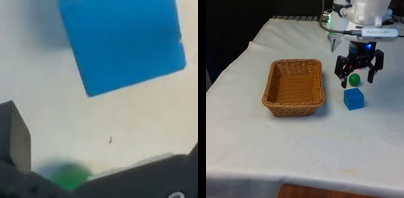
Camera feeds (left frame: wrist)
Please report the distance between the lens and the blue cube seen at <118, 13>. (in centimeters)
27
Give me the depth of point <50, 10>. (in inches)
12
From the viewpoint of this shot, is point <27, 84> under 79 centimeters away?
yes
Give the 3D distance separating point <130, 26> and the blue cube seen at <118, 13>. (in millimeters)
9
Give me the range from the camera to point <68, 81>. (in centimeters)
34
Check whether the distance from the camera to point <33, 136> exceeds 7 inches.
yes
